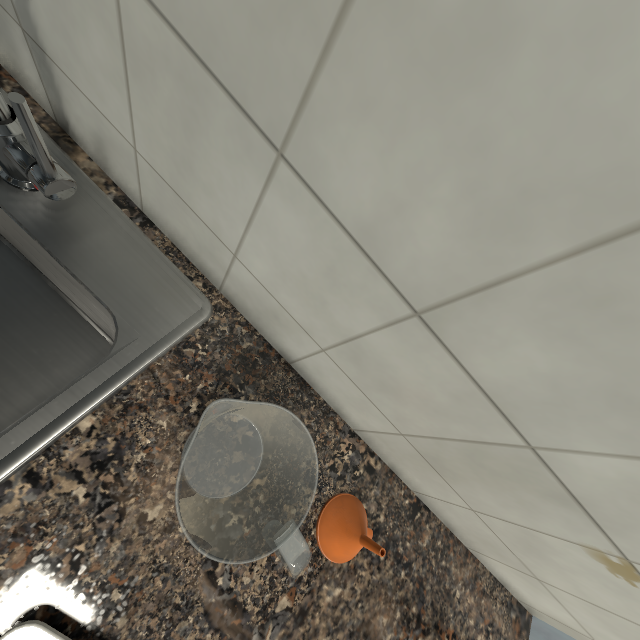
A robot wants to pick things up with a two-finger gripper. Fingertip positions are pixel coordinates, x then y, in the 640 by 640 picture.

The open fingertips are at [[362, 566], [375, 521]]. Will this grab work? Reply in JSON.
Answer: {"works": true}

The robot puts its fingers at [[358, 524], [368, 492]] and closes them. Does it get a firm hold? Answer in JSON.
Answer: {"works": false, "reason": "finger_hits_object"}

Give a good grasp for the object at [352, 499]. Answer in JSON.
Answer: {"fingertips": [[358, 555], [368, 526]]}

